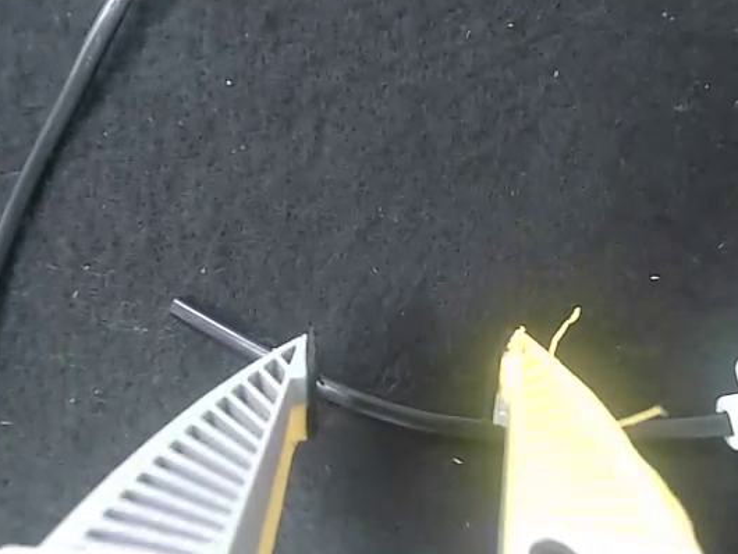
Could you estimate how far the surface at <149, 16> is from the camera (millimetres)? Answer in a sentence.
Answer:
From where the picture was taken, the surface at <149, 16> is about 170 millimetres away.
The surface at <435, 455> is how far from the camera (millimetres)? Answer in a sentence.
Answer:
From the lens, the surface at <435, 455> is about 146 millimetres away.
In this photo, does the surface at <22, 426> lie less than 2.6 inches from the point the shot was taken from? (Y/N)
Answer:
N.
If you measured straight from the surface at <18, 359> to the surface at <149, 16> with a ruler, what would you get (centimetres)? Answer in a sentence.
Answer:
The direct distance between the surface at <18, 359> and the surface at <149, 16> works out to 9.5 centimetres.
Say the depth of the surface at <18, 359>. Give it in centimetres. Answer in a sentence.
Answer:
The range from the camera to the surface at <18, 359> is 15.6 centimetres.
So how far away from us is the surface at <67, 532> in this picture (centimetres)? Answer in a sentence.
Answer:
The surface at <67, 532> sits 8.0 centimetres from the camera.
